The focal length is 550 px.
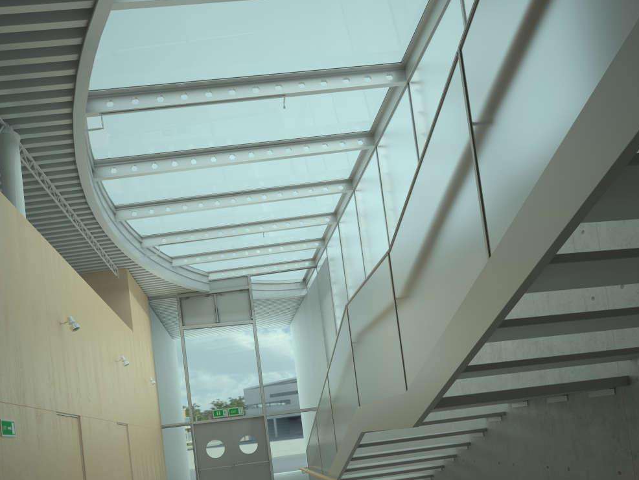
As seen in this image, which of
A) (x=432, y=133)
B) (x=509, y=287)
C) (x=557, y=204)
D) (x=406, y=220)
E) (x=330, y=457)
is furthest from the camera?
(x=330, y=457)

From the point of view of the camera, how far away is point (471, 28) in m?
2.74

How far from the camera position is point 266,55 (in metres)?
7.49

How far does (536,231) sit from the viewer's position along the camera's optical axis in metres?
2.13

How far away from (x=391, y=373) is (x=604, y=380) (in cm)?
147

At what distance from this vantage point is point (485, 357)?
231 inches

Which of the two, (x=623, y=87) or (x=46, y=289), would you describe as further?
(x=46, y=289)

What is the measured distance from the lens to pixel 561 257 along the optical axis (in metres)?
2.27

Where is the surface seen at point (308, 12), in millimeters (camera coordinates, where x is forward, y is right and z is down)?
(6980, -116, -2366)

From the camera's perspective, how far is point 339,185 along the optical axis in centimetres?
1144

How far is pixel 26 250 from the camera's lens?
6.02 meters

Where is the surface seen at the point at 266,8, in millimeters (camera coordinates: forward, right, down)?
(6787, -559, -2335)

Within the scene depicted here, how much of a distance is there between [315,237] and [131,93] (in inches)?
292

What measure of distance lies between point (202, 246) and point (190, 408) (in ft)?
14.3

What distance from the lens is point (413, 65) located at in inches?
315

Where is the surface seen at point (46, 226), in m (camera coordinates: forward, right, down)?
(9.54, -4.51, -0.20)

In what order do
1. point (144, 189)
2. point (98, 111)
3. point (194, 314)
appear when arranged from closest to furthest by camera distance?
1. point (98, 111)
2. point (144, 189)
3. point (194, 314)

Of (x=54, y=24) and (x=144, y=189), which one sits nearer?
(x=54, y=24)

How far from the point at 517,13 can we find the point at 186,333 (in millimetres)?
13789

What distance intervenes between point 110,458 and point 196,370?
678 centimetres

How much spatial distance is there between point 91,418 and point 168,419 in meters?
7.25

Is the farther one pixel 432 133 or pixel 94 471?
pixel 94 471

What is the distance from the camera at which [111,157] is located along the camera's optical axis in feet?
29.4
